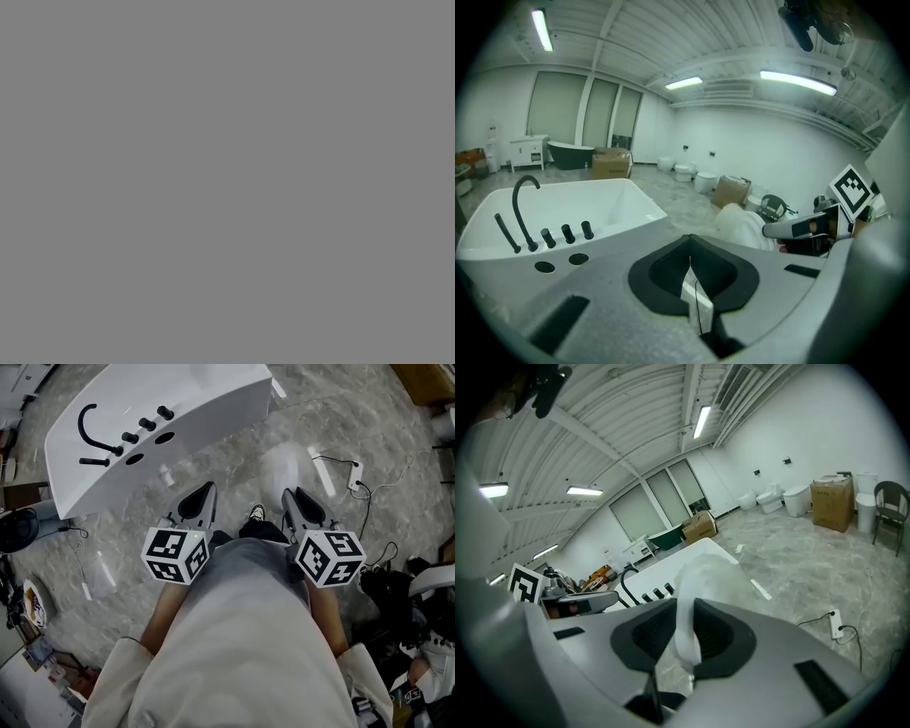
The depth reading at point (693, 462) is 3.38 m.
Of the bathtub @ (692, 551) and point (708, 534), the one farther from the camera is point (708, 534).
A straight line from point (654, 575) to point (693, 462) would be 4.11 m long.
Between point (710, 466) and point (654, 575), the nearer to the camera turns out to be point (654, 575).
